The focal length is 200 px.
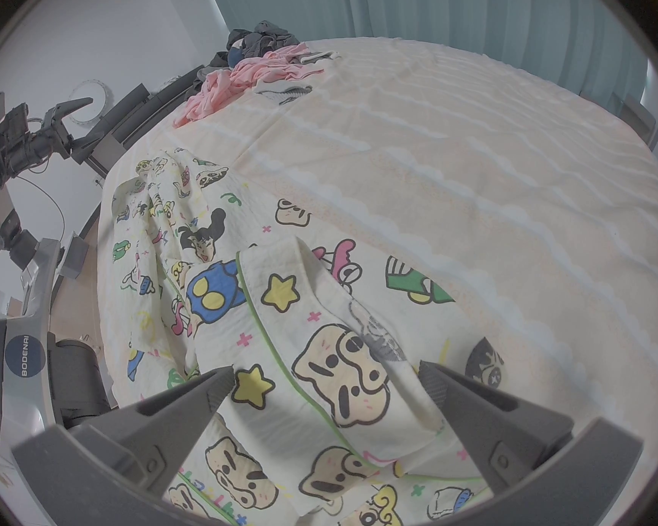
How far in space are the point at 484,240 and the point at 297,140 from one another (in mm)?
225

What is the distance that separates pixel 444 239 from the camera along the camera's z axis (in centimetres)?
13.1

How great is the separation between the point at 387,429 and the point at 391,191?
6.41 inches

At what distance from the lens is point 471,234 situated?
0.13m

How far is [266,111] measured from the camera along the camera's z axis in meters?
0.29

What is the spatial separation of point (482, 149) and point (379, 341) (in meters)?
0.23

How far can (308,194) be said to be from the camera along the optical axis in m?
0.17

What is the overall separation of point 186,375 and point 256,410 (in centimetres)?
7.6

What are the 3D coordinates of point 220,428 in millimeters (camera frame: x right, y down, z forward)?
(-66, 102, 87)

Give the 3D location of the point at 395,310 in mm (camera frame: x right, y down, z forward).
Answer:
(38, 27, 108)

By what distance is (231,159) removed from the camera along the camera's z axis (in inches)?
9.22

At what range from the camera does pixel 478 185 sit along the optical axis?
146 mm

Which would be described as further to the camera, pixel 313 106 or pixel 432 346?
pixel 313 106

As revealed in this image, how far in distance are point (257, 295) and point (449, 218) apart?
0.15 meters

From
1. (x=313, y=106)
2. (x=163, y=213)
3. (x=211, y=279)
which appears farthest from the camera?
(x=313, y=106)

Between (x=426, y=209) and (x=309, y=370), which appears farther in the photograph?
(x=426, y=209)

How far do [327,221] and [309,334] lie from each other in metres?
0.10

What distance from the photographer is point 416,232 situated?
13.8cm

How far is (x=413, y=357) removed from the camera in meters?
0.09

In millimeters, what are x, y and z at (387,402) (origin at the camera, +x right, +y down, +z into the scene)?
(25, 59, 71)

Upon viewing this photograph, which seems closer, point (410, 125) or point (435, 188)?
point (435, 188)

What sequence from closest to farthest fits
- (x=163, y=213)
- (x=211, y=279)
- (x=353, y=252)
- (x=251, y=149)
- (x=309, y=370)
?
1. (x=309, y=370)
2. (x=211, y=279)
3. (x=353, y=252)
4. (x=163, y=213)
5. (x=251, y=149)

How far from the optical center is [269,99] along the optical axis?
1.082 ft
